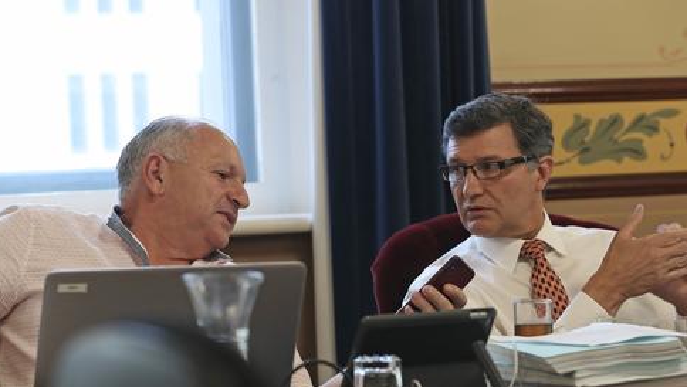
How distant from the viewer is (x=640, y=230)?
6.89 m

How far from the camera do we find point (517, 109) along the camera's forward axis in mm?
5313

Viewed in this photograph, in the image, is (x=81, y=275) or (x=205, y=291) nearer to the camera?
(x=205, y=291)

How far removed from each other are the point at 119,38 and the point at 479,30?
3.16ft

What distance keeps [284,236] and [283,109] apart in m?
0.40

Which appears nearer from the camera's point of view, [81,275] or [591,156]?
[81,275]

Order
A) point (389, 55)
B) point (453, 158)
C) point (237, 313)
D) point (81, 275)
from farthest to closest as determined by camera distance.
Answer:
point (389, 55), point (453, 158), point (81, 275), point (237, 313)

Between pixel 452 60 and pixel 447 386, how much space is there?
123 inches

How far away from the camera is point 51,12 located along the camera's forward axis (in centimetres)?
633

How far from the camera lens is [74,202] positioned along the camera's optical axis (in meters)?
6.27

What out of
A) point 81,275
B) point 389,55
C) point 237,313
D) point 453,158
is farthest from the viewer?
point 389,55

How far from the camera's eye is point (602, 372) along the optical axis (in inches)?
143

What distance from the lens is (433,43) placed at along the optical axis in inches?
248

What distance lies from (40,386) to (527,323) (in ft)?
3.12

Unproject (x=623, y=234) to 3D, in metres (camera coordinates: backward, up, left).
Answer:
(-4.94, -0.08, -0.58)

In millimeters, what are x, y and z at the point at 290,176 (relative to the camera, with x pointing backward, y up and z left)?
(-6626, 47, 147)

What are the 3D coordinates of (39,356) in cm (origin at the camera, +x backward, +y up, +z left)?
(-349, -24, 44)

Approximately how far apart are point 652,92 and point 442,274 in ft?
6.58

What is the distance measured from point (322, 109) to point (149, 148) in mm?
1241

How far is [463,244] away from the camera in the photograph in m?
5.37

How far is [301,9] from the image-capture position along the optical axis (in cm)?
646

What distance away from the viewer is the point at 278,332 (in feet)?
10.9

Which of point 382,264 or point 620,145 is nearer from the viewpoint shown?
point 382,264
